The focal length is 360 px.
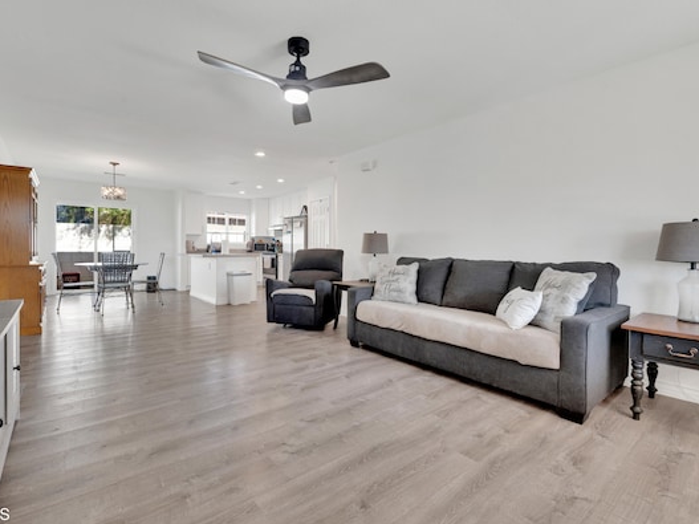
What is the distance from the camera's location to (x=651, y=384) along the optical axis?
2731 mm

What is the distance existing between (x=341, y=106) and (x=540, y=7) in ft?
6.35

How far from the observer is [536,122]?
11.2 ft

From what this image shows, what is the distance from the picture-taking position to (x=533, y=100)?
343 cm

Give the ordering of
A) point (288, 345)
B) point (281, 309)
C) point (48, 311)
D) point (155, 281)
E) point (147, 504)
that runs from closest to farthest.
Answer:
point (147, 504) < point (288, 345) < point (281, 309) < point (48, 311) < point (155, 281)

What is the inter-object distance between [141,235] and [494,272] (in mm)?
8224

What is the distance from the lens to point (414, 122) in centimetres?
415

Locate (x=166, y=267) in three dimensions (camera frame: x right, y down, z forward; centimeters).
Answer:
(-459, 13, 890)

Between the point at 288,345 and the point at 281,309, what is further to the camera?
the point at 281,309

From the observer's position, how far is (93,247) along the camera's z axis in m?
8.07

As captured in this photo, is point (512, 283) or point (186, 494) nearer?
point (186, 494)

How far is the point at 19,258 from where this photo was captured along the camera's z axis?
4.07m

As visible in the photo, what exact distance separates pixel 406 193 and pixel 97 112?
360 centimetres

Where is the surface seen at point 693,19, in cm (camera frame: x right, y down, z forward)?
(218, -154, 234)

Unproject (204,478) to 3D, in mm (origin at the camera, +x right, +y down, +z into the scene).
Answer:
(-678, 1009, 1682)

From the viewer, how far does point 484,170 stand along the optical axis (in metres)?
3.82

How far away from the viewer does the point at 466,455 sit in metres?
1.93

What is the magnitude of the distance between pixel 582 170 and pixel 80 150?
6.46 m

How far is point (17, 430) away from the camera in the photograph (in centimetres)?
204

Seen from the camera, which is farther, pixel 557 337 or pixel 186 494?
pixel 557 337

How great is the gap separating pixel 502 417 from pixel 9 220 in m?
5.37

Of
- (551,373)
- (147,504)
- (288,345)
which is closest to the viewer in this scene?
(147,504)

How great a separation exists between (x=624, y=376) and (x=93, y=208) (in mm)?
9695
